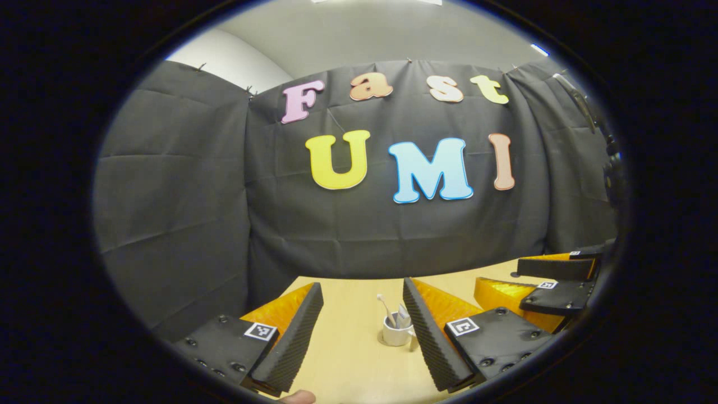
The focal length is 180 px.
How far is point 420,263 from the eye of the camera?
0.794 meters

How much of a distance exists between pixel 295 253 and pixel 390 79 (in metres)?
1.217

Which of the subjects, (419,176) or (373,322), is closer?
(373,322)

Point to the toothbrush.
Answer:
[390,318]

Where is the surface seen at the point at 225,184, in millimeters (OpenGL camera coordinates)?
(-759, 134, -808)

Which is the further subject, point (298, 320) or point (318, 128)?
point (318, 128)

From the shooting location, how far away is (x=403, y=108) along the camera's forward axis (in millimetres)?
757

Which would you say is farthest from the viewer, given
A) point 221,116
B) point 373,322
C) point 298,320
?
point 221,116

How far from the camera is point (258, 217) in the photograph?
3.095 ft

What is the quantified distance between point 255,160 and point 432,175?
1007 mm

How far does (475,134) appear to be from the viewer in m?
0.705

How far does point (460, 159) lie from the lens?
0.730m

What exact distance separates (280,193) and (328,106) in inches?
24.01

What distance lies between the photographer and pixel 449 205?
2.494 ft

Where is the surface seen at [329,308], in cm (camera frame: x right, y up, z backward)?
(-11.6, -44.9, -58.1)

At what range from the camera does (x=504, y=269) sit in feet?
2.014

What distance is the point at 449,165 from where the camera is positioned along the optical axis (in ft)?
2.441

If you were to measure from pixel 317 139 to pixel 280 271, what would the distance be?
0.867m
